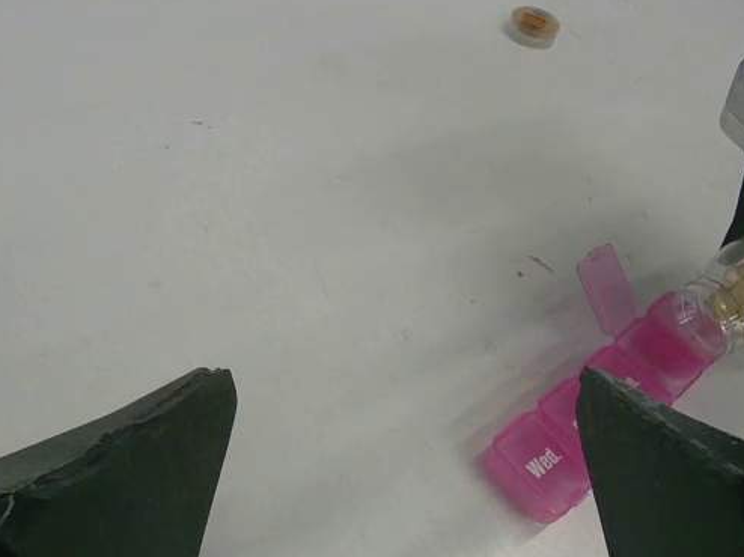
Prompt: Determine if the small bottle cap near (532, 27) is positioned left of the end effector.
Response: No.

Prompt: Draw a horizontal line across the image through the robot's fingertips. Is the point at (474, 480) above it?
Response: No.

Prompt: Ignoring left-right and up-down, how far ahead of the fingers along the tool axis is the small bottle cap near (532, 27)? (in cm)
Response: 38 cm.

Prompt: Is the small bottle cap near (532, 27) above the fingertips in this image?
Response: Yes.

